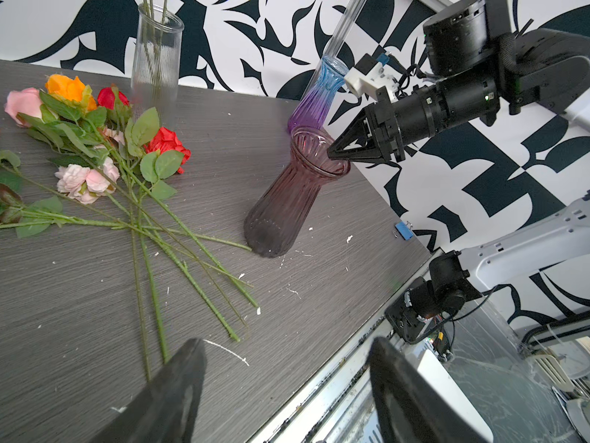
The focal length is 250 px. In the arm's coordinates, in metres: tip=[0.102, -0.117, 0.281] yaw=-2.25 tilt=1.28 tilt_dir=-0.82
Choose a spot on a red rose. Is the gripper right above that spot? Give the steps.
Red rose: at (166, 142)
Going straight down, the gripper lands at: (175, 432)
Offset right in the image ≈ -0.131 m
Offset up in the image ≈ 0.363 m
Image right, in the arm's axes = (cos(yaw), sin(yaw)) = (cos(-2.25), sin(-2.25)) = (-0.628, -0.778)
Image up, in the arm's axes = (-sin(yaw), cos(yaw)) = (0.778, -0.628)
Move = offset right × image right + offset up × image up = -0.131 × (-0.628, -0.778) + 0.363 × (0.778, -0.628) = (0.365, -0.126) m
Target = tip + move = (0.102, -0.117) + (0.365, -0.126) = (0.467, -0.243) m
Length of the move = √(0.365² + (-0.126)²) = 0.386 m
Lined up (within 0.02 m)? 0.386 ≥ 0.02, so no
